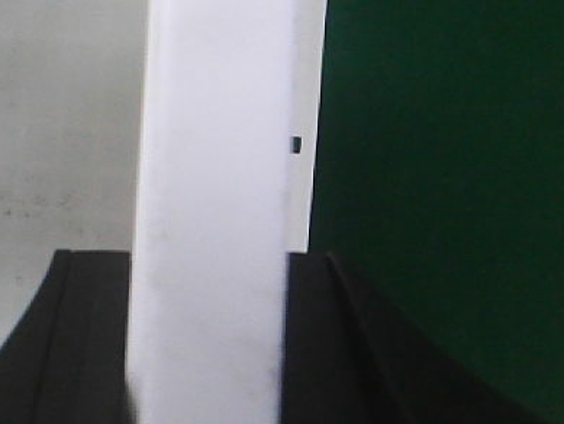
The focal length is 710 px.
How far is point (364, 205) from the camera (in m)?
0.38
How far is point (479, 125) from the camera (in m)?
0.38
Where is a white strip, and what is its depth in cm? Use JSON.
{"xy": [213, 180], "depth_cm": 8.5}
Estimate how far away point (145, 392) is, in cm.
8.1
